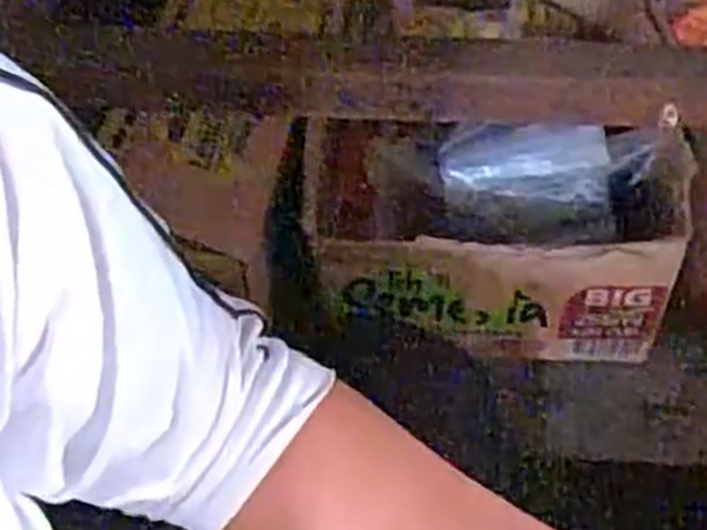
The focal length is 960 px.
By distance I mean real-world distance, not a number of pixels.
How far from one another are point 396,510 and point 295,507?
0.046 metres

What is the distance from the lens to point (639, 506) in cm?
70.8

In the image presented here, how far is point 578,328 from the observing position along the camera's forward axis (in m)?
0.678

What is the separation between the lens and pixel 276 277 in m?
0.656

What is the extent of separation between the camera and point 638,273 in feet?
2.054

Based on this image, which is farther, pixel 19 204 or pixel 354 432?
pixel 354 432

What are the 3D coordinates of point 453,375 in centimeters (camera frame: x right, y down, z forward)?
(7.2, 8.0, 69.5)

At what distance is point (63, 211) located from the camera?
270 mm

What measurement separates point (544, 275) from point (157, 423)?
33.9 centimetres

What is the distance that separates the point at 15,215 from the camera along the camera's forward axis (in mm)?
252

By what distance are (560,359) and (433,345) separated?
0.314 ft

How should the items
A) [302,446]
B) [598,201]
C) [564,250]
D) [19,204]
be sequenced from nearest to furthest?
[19,204] < [302,446] < [564,250] < [598,201]

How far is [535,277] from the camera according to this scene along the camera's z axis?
63.6 centimetres

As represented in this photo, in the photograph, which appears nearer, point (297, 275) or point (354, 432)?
point (354, 432)

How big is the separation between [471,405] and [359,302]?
117 millimetres

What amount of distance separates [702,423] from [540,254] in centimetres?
20.7

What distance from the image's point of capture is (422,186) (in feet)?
2.350

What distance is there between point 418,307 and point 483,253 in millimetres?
71

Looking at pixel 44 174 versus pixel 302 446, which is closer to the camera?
pixel 44 174

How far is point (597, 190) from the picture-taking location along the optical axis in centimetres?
68.5

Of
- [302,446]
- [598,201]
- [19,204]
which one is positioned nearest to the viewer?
[19,204]

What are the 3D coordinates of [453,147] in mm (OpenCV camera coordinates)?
(73, -86, 707)

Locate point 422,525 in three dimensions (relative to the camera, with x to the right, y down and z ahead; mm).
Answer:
(30, 116, 428)
